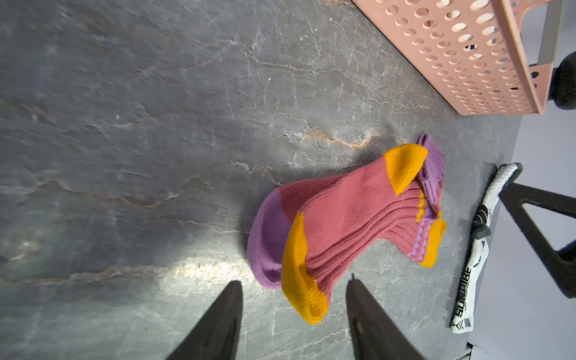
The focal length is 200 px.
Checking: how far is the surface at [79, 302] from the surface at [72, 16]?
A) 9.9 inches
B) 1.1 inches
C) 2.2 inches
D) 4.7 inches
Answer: D
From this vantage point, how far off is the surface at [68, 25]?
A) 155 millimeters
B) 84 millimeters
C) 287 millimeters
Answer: B
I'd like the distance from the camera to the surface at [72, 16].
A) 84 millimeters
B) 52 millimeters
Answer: A
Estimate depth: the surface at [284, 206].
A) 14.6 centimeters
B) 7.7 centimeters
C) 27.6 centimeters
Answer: A
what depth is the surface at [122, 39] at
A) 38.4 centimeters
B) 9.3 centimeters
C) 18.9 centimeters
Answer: B
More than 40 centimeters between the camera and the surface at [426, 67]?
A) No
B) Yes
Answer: A
